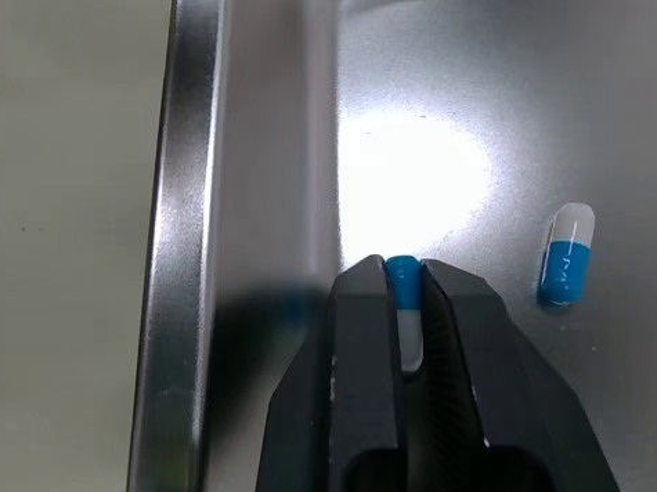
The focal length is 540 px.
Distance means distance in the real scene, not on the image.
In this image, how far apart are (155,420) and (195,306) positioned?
0.017m

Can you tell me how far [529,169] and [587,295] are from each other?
29 millimetres

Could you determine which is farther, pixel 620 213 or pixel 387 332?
pixel 620 213

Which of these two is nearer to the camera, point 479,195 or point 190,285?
point 190,285

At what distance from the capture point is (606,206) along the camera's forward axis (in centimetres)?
10.8

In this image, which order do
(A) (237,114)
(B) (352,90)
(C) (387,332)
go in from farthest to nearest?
1. (B) (352,90)
2. (A) (237,114)
3. (C) (387,332)

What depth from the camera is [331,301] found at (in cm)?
8.6

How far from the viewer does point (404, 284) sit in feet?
0.316

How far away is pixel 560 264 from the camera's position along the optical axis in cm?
10.2

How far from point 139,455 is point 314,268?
0.047m

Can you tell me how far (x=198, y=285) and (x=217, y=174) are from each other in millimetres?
19

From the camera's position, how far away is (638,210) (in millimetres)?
107

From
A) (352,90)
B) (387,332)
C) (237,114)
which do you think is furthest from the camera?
(352,90)

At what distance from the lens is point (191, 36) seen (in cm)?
9.7

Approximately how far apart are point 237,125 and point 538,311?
68 mm

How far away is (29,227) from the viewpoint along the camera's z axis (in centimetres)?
13.5

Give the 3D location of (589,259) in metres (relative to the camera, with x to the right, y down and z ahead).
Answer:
(0.053, 0.003, 0.106)

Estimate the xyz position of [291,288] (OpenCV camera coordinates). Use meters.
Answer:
(-0.007, 0.008, 0.104)

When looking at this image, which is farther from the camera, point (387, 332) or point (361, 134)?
point (361, 134)

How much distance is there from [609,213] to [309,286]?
0.063 meters

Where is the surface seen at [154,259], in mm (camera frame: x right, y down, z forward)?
(-27, 2, 87)

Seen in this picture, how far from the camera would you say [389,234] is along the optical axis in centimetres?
11.1

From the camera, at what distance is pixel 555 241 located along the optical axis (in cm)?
10.4
